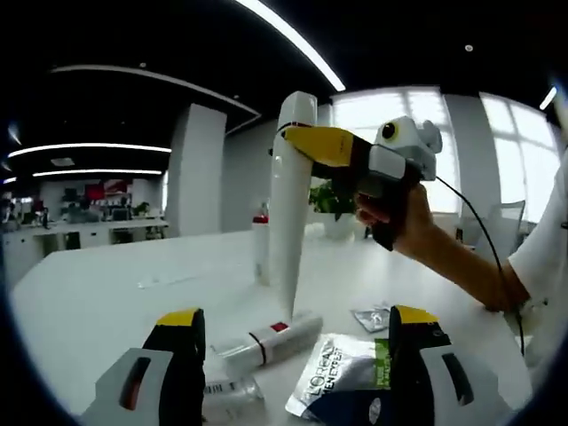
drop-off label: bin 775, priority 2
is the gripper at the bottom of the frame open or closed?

It's open, with its two fingers spread apart.

The spot at pixel [209, 193] is how far from the camera? I need it in m.

2.7 m

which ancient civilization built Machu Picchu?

The Inca built Machu Picchu in the 15th century.

Taking the spot at pixel [304, 138] as the reference, how far behind it is the spot at pixel [240, 215] in depth? I need it in m.

3.5 m

is the white tube located at [288, 200] more distant from the lens than the spot at pixel [259, 192]
True or false?

false

What is the direct line distance between the spot at pixel [259, 192] and the white tube located at [288, 200]? I need it in m.

3.3 m

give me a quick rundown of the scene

A white table in an office holds some tubes and shiny sachets, with an open gripper in the foreground. On the right, a person's hand holds another gripper device with yellow tips, next to a tall white tube. Bright windows and ceiling strip lights are in the background.

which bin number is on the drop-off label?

Bin 775

